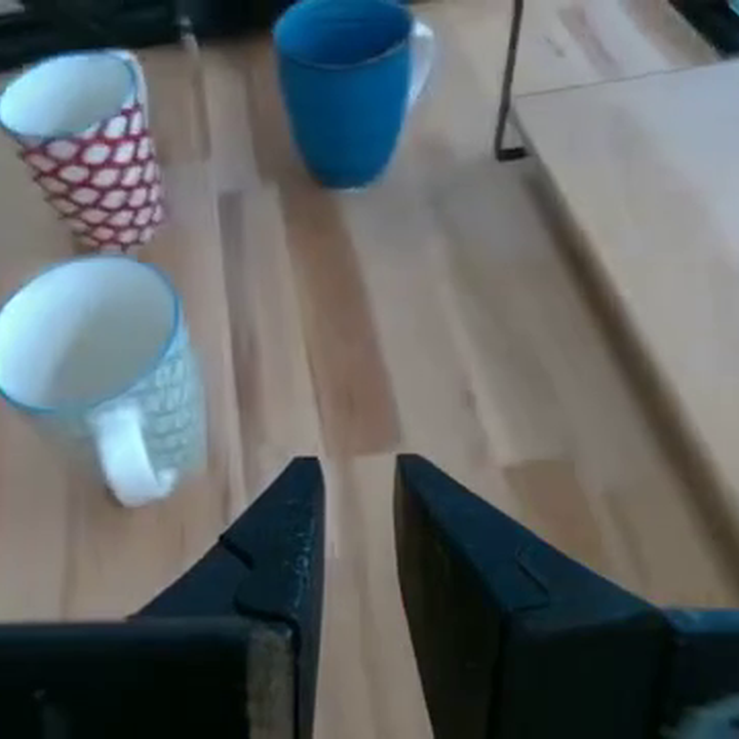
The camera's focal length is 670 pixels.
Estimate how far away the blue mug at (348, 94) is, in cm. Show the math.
Actual span: about 8.5 cm
Endpoints: (282, 94), (415, 94)
Span in pixels = 415 - 282 = 133 px
Distance from the camera = focal length * actual span / span in pixels = 670 * 8.5 / 133 = 42.8 cm
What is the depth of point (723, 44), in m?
0.514
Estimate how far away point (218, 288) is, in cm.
43.3
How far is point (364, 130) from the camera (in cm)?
42.6
